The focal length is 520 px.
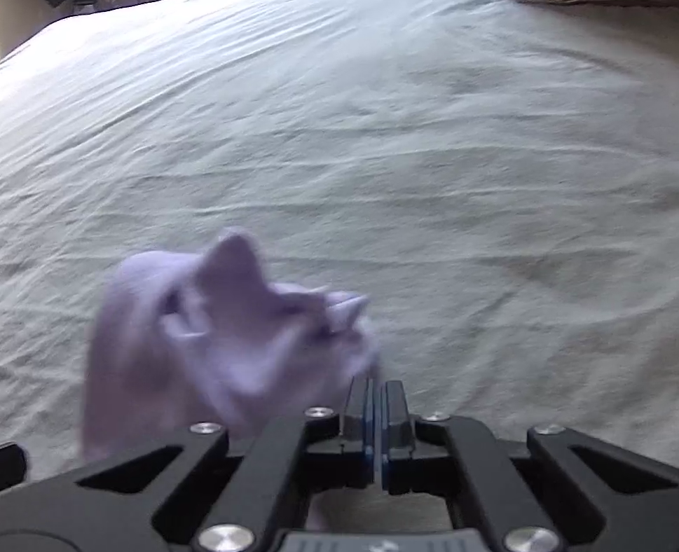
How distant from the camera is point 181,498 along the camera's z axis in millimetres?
70

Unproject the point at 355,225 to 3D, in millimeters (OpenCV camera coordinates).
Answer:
(11, -35, 357)

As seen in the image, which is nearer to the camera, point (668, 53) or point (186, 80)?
point (668, 53)

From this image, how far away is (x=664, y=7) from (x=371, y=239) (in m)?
0.72

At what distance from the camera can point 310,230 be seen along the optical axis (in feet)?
1.18

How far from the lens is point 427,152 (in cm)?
40.8

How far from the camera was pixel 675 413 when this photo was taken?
0.666 feet

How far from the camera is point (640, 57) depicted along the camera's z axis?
0.49 meters

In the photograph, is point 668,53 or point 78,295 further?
point 668,53

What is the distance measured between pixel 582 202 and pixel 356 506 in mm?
252

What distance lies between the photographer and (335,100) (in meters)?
0.53

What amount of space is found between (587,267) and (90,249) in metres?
0.37

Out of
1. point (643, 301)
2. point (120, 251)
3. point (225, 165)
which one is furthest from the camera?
point (225, 165)

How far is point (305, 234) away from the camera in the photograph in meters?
0.36

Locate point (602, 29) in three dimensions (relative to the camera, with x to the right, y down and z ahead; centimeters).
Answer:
(35.2, -33.6, 58.4)

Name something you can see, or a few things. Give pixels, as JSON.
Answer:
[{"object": "garment", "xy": [208, 346]}]

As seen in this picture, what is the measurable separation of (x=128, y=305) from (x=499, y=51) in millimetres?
533

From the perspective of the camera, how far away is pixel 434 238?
0.33 m
